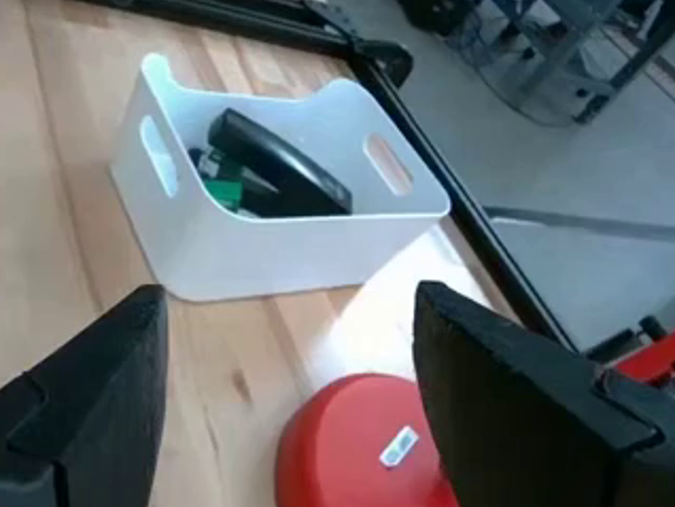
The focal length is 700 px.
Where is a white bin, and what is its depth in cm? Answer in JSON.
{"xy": [223, 257], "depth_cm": 37.9}
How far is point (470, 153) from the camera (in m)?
2.786
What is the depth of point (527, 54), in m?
3.630
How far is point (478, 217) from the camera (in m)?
0.604
